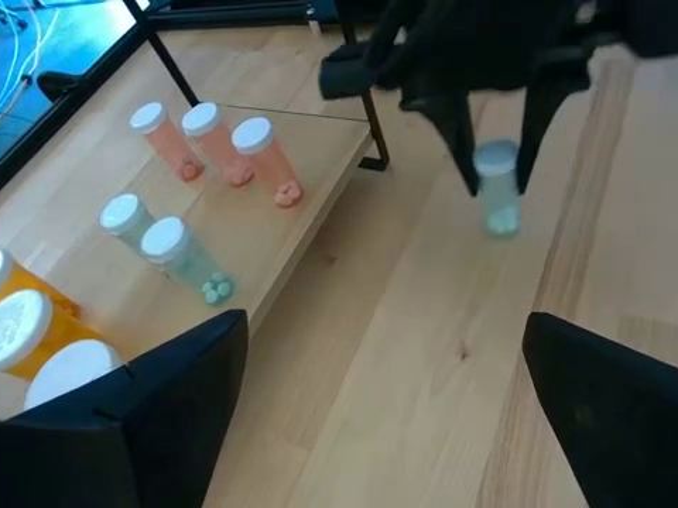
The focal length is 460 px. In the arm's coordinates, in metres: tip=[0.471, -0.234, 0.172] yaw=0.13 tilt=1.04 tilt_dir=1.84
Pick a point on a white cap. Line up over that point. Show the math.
White cap: pixel (497, 158)
Spot straight below the gripper: (441, 490)
Offset right in the image ~ 0.060 m
Offset up in the image ~ 0.156 m
Image right, in the arm's axes = (cos(yaw), sin(yaw)) = (cos(0.13), sin(0.13)) = (0.992, 0.130)
Image up, in the arm's axes = (-sin(yaw), cos(yaw)) = (-0.130, 0.992)
Move = offset right * image right + offset up * image up = 0.060 * (0.992, 0.130) + 0.156 * (-0.130, 0.992) = (0.039, 0.163) m
New position = tip + move = (0.471, -0.234) + (0.039, 0.163) = (0.510, -0.071) m
Length of the move = sqrt(0.039**2 + 0.163**2) = 0.168 m
Already lined up (within 0.02 m)? 0.168 >= 0.02, so no
